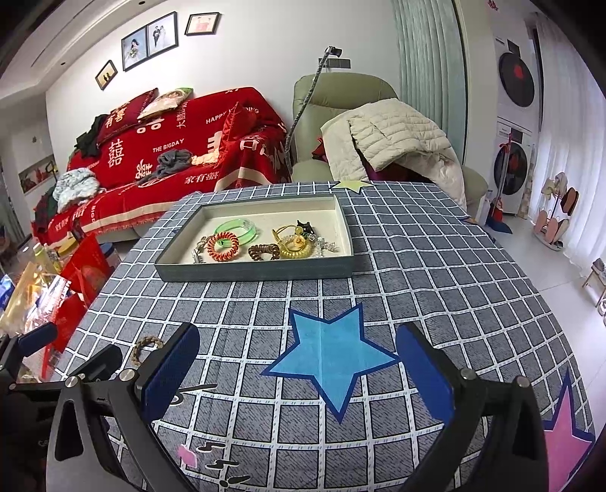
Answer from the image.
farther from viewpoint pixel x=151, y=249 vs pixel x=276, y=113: pixel x=276, y=113
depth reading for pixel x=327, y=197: 45 cm
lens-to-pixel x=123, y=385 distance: 5 cm
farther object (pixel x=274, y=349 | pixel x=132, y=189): pixel x=132, y=189
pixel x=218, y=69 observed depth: 139 cm
